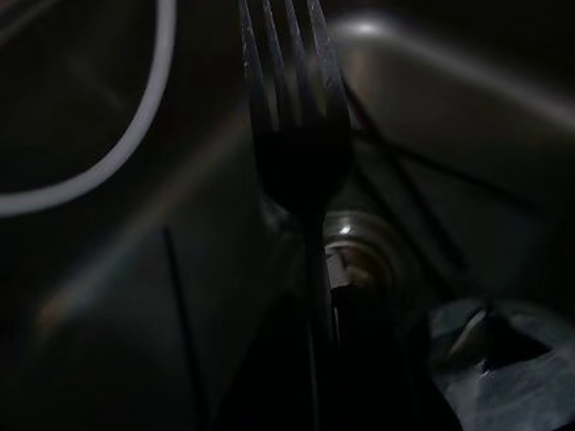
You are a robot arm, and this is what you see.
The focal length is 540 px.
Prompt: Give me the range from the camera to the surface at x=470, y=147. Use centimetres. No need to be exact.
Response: 46

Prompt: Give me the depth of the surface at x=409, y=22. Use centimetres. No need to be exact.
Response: 50

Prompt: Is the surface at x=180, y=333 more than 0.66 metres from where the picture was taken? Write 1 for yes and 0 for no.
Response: 0

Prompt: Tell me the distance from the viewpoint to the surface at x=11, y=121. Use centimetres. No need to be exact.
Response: 29

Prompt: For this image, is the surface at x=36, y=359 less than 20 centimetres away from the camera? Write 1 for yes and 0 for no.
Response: 0

